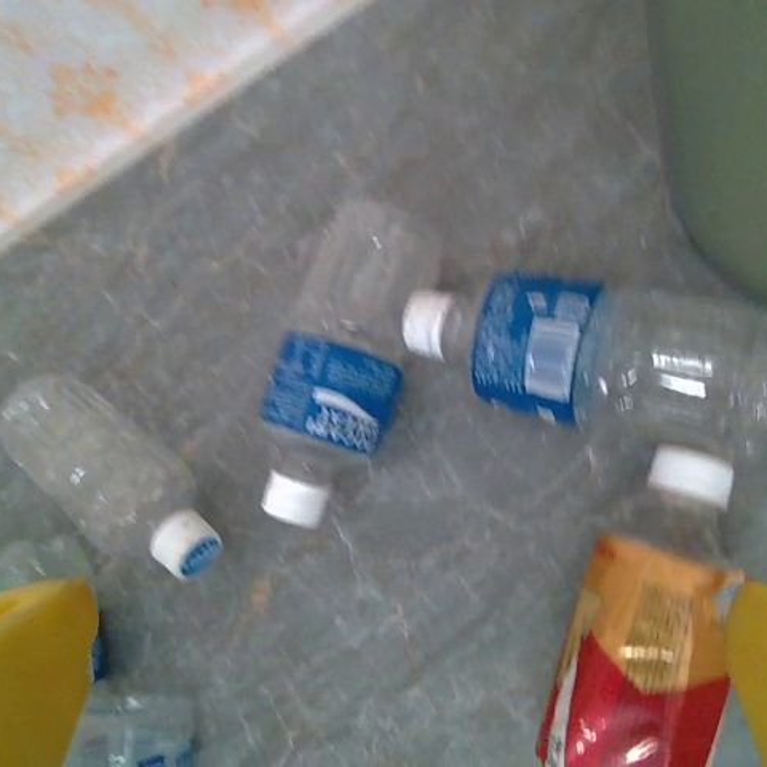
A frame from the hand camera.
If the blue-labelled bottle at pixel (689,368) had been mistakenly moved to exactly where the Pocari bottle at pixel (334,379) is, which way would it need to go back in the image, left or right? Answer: Right.
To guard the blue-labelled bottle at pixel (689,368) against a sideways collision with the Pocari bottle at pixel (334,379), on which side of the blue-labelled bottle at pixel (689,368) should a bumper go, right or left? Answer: Left.
